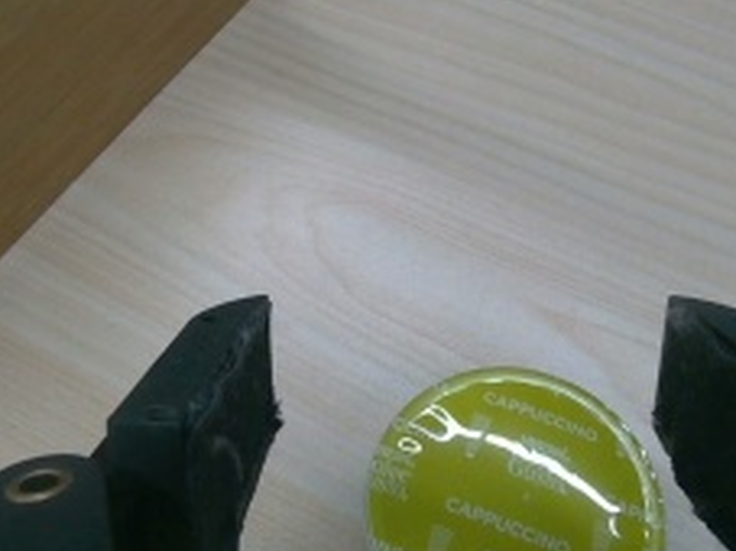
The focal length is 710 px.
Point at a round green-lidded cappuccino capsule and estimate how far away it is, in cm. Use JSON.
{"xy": [513, 491], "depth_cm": 12.4}
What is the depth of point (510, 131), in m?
0.22
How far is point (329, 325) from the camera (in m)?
0.18
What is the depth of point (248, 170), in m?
0.20
